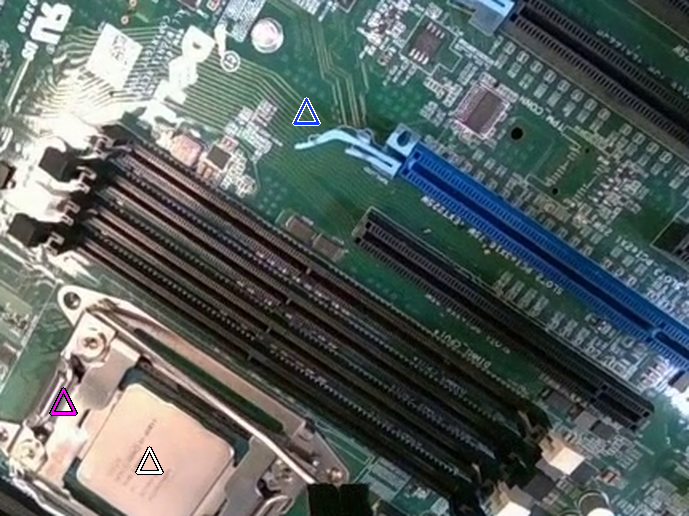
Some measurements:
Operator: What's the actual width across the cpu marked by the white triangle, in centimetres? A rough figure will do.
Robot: About 4 cm.
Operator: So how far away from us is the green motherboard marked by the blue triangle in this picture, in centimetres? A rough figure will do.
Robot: About 16 cm.
